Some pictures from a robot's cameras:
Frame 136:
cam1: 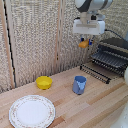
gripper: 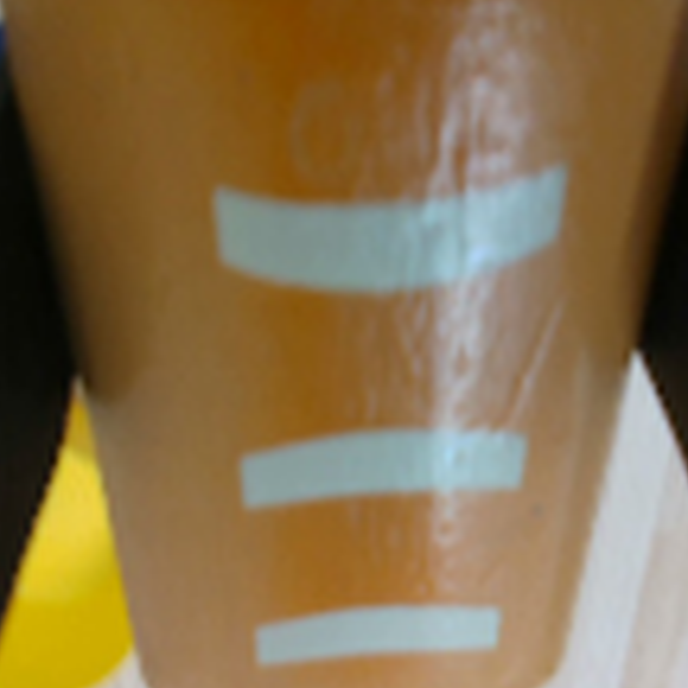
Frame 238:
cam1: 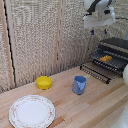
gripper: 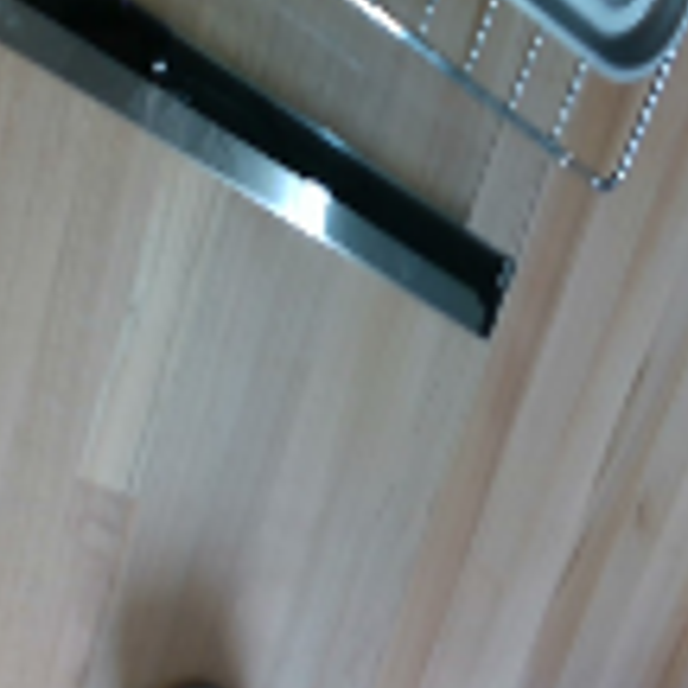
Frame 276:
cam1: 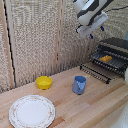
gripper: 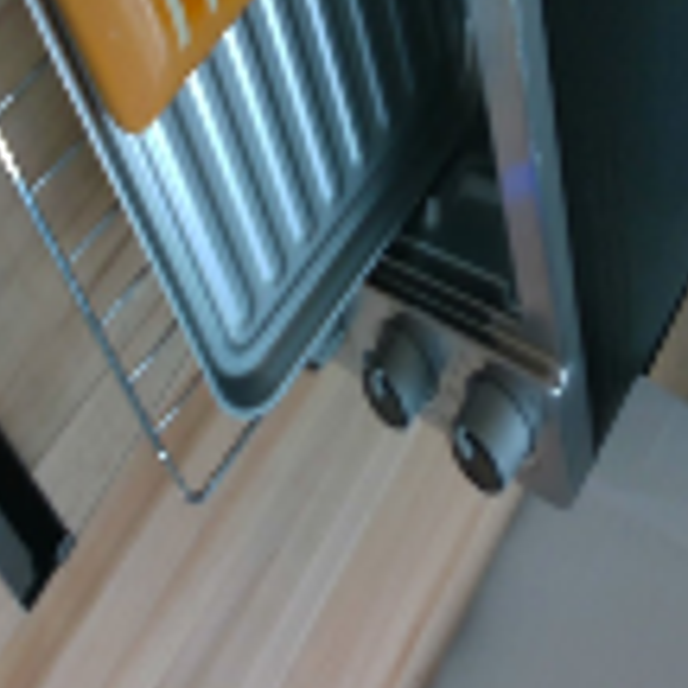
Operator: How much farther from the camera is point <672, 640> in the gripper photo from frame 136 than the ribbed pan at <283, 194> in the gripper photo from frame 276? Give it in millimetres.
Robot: 205
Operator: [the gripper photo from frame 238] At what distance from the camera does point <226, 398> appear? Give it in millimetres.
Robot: 420
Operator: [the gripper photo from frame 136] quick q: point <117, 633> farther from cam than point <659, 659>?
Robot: no
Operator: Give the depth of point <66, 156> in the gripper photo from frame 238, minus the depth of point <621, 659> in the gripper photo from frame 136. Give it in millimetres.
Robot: -195
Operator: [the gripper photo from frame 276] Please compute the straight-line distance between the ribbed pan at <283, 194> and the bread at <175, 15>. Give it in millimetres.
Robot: 95
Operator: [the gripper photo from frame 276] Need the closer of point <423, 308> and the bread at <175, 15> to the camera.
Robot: bread at <175, 15>
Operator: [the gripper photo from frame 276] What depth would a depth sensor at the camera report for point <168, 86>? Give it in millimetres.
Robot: 274
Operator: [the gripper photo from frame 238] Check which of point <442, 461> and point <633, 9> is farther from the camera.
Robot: point <442, 461>
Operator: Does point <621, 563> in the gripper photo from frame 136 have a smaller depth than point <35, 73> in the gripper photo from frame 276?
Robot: no
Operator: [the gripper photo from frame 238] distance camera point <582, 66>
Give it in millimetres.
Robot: 411
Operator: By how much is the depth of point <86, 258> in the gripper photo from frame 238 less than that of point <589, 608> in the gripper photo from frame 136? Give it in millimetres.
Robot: 158
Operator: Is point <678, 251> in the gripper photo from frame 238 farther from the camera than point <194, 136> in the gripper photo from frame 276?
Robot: yes
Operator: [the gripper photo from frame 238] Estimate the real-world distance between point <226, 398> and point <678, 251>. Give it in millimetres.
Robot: 273
